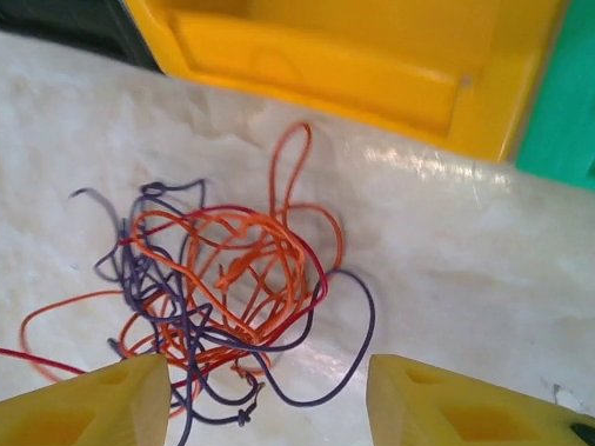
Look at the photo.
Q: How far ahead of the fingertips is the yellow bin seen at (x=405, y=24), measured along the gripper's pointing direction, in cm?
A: ~9.7 cm
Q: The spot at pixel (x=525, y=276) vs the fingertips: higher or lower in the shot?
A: higher
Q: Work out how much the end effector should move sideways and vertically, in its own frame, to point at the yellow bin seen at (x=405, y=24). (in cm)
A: right 4.7 cm and up 5.9 cm
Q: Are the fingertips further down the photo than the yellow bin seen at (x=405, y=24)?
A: yes
